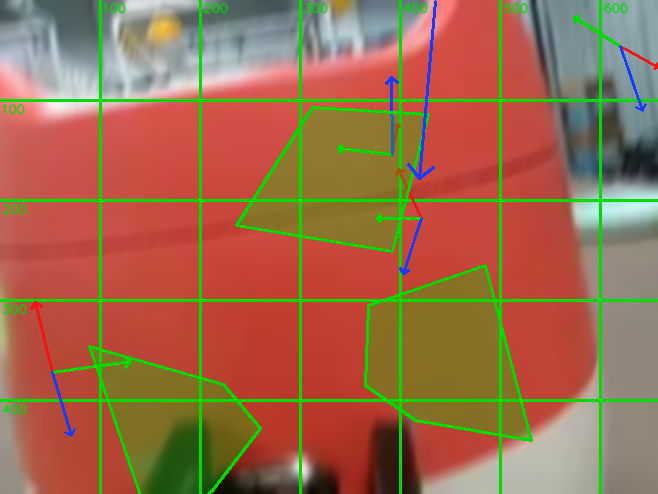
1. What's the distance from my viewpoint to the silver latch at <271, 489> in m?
0.152 m.
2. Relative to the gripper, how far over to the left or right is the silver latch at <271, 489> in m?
0.005 m to the left.
